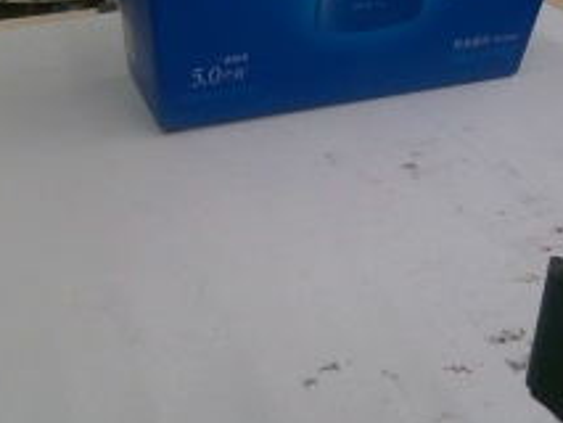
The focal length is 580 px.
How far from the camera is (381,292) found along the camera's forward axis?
9.79 inches

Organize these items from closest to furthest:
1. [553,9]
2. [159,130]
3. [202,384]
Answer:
[202,384]
[159,130]
[553,9]

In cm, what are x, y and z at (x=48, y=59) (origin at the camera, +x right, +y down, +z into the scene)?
(-19.0, -12.5, 45.4)

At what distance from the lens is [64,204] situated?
294 mm

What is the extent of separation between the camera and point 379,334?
0.230 meters

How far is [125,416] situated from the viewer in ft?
0.634

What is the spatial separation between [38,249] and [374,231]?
16.1 centimetres

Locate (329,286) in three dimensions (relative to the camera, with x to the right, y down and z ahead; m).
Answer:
(0.019, 0.033, 0.250)

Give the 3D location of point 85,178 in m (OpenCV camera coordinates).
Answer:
(-0.111, -0.019, 0.314)

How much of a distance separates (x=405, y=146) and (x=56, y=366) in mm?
225

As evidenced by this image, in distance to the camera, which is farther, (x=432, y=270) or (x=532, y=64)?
(x=532, y=64)

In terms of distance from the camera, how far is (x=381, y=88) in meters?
0.386

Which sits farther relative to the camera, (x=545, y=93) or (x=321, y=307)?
(x=545, y=93)

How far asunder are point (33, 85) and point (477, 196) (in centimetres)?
31.5

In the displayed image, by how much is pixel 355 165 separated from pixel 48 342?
187 millimetres

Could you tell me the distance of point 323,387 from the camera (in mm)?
208

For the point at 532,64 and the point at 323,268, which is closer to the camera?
the point at 323,268

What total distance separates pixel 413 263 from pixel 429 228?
27 mm

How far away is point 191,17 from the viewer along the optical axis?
313mm

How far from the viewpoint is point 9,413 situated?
191mm

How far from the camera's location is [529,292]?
253 mm

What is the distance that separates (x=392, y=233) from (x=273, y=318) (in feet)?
0.258

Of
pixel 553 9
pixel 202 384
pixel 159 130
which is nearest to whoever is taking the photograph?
pixel 202 384
